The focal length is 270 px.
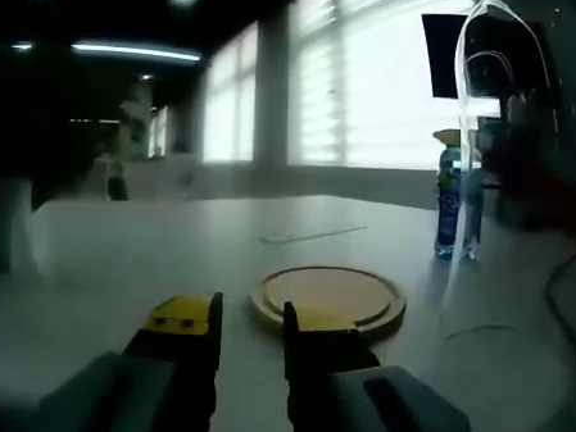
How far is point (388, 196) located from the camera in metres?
1.62

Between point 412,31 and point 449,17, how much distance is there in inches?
25.86

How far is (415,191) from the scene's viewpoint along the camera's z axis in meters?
1.47

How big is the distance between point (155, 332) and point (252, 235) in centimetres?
49.1

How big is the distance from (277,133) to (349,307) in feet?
7.92

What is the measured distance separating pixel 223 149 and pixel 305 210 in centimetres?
281.7

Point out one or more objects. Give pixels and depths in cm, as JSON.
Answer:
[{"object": "round wooden board", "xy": [330, 300], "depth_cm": 27.0}]

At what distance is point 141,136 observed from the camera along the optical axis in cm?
359.3

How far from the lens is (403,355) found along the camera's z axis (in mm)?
191

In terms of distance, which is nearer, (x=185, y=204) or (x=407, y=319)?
(x=407, y=319)

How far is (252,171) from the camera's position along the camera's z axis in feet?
9.45

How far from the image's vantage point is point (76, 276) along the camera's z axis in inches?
10.47

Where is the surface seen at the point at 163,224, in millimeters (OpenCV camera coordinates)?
(-298, 28, 608)

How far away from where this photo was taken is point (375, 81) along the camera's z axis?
1606 mm

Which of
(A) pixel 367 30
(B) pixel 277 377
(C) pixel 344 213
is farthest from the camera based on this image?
(A) pixel 367 30

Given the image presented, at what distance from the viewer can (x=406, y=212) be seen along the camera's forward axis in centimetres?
94.0

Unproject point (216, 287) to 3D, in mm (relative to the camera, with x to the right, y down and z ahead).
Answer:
(-85, 89, 313)

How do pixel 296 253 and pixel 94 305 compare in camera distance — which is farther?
pixel 296 253
